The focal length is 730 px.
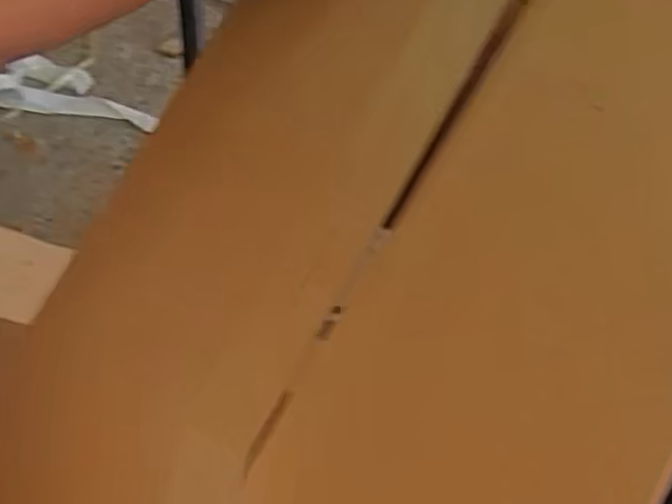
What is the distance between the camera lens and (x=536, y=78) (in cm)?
37.3

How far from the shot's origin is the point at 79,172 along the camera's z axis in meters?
1.700

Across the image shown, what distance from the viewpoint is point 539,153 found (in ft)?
1.227

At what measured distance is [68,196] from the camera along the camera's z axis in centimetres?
169.5

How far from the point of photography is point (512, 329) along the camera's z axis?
37.0 cm

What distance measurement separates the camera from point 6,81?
1.795m

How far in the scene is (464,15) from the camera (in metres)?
0.359

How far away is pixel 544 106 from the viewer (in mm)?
372

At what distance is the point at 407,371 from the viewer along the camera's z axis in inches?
14.89

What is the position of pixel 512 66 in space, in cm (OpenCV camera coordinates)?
(9.0, -9.6, 37.7)

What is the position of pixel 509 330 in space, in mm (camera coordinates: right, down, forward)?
(85, 39, 370)

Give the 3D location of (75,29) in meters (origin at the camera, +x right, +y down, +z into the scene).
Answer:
(-0.126, -0.107, 0.342)
